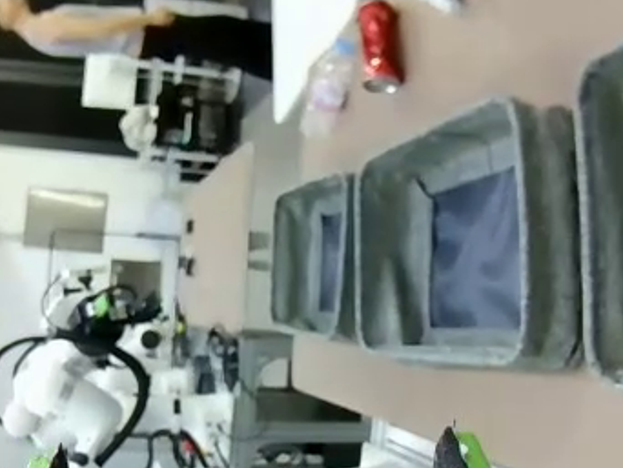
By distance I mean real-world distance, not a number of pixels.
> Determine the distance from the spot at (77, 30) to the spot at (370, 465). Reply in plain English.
Somewhere around 2.76 m.
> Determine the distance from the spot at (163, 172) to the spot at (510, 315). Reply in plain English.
Somewhere around 5.84 m.
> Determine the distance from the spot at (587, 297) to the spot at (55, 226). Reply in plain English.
Somewhere around 5.87 m.
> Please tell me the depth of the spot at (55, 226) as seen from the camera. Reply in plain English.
About 5.74 m.
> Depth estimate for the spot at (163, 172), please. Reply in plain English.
Depth: 6.19 m.
